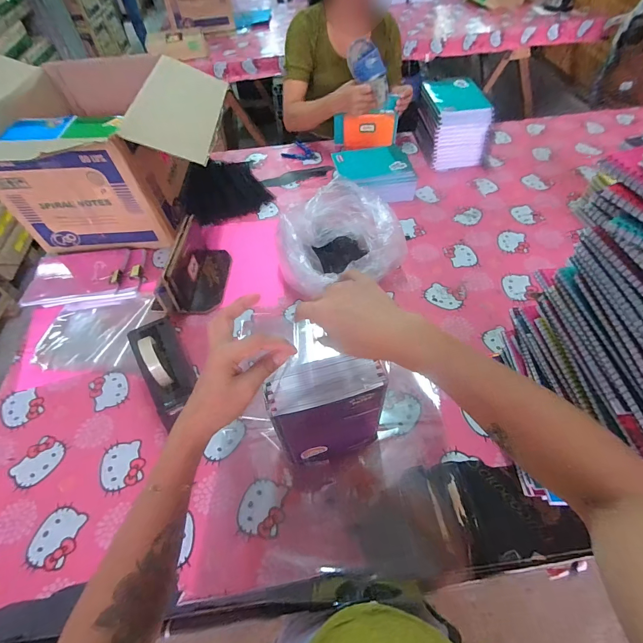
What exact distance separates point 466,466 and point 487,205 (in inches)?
29.13

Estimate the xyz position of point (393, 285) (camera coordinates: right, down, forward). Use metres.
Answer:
(0.170, -0.086, 0.828)

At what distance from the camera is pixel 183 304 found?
30.52 inches

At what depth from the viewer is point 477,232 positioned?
3.032 feet

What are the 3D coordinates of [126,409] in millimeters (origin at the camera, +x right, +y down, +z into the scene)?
(-377, 170, 677)

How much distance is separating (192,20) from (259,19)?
455 mm

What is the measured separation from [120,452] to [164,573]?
356 mm

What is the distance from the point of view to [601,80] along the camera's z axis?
202.0cm

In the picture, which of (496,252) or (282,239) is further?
(496,252)

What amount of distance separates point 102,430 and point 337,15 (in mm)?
1361

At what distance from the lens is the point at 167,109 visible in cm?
80.7

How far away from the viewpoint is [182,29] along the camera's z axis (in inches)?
81.60

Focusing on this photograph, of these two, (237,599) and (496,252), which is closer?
(237,599)

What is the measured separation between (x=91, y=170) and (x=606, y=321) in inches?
37.70

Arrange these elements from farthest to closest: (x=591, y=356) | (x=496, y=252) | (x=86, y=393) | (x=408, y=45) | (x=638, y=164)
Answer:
(x=408, y=45) → (x=496, y=252) → (x=86, y=393) → (x=591, y=356) → (x=638, y=164)

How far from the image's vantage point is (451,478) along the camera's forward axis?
1.882 ft

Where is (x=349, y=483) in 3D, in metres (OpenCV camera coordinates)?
(0.046, 0.267, 0.578)

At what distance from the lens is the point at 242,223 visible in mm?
983

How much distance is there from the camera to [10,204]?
830 mm

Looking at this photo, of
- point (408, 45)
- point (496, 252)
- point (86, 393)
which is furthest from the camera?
point (408, 45)

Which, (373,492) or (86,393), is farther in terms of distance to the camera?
(86,393)

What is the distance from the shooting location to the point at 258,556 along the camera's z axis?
53.0 cm

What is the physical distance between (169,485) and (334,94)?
1125mm
